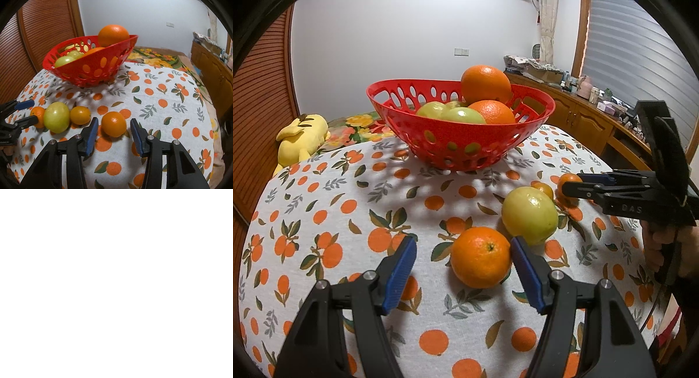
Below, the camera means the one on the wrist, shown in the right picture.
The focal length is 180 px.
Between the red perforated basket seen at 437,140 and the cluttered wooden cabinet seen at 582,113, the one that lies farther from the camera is the cluttered wooden cabinet.
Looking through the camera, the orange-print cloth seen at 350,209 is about 16.9 cm away.
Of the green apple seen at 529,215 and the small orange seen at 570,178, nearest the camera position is the green apple.
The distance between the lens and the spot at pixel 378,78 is 144.1 cm.
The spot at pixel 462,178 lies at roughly 22.4 cm from the camera.
